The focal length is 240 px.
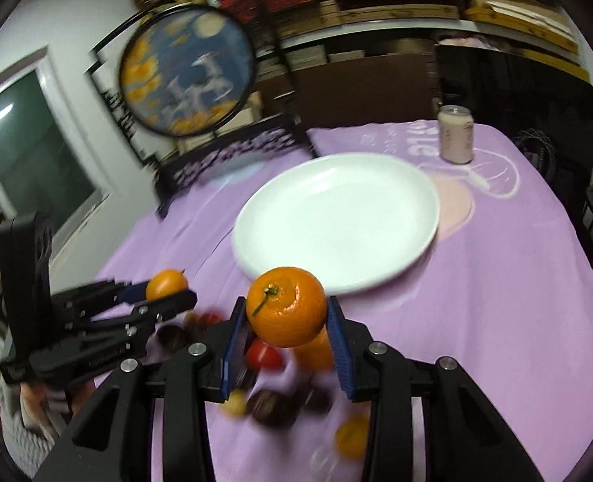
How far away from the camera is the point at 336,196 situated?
341 mm

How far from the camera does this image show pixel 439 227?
0.811 feet

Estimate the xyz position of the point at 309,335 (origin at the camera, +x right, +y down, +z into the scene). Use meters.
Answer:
(0.006, 0.044, 0.108)

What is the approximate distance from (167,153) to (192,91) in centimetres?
117.6

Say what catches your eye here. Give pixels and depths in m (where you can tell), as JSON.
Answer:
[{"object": "window", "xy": [30, 150]}, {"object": "green stem", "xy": [270, 291], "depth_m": 0.106}]

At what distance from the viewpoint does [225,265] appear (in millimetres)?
311

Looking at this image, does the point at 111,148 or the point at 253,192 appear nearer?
the point at 253,192

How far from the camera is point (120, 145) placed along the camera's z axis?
1036mm

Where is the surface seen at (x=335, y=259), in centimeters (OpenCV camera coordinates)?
(4.2, 2.0, 25.9)

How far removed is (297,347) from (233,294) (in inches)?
4.86

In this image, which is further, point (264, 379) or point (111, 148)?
point (111, 148)

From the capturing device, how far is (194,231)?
0.40m

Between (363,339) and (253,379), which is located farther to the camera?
(253,379)

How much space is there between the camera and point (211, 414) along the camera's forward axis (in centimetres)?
17.1

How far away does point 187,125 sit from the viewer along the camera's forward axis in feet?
1.44

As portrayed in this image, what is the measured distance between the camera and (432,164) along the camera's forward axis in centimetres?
34.4

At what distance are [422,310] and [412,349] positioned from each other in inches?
1.51

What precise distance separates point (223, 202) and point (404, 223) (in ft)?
1.10
